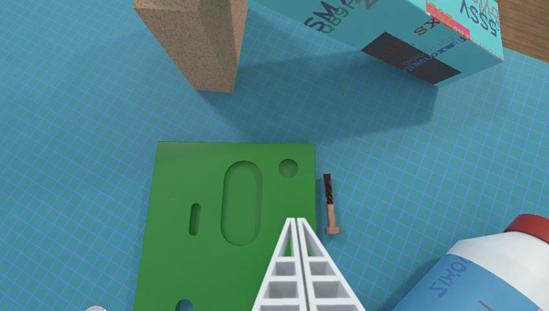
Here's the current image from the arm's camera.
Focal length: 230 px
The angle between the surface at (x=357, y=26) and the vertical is 0 deg.
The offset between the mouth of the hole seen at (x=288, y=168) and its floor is 5mm.
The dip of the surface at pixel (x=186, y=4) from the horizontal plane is 0 deg.
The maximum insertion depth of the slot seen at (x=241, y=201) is 4mm.
